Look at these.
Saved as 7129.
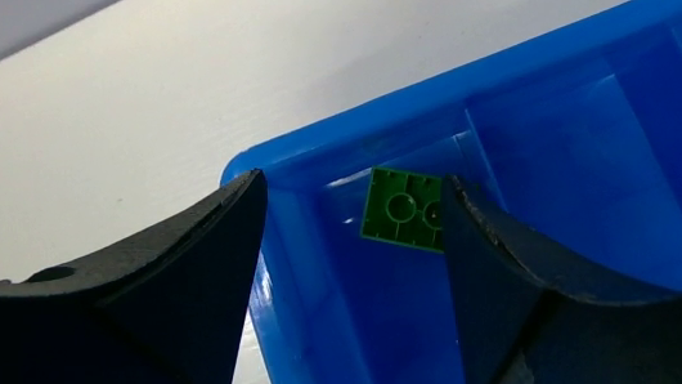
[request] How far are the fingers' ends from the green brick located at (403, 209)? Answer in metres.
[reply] 0.077 meters
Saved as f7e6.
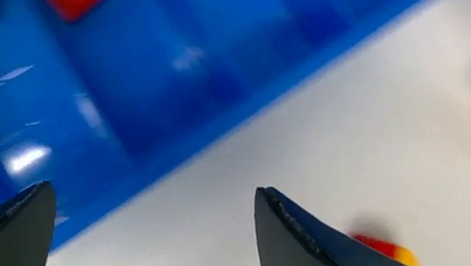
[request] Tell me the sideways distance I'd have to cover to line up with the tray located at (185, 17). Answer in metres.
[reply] right: 0.013 meters
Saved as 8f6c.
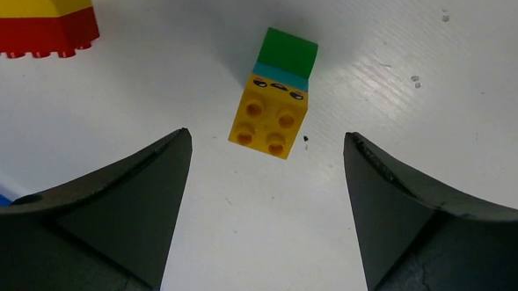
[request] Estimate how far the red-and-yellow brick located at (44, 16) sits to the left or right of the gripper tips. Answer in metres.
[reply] left: 0.121 meters
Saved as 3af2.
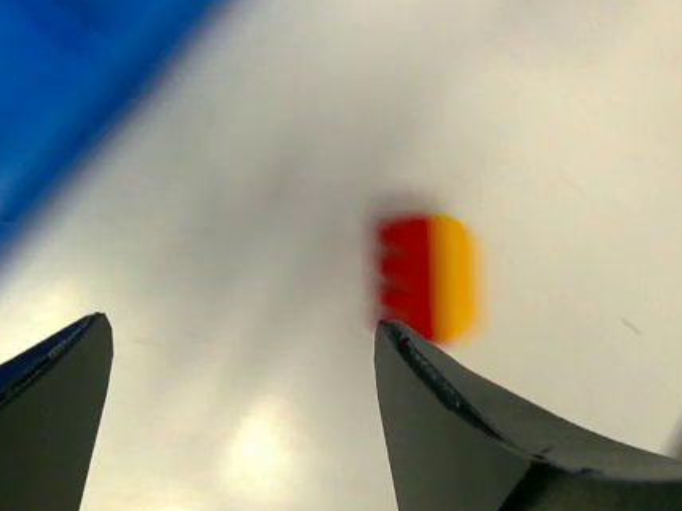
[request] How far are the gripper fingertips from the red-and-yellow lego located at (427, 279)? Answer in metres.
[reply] 0.172 meters
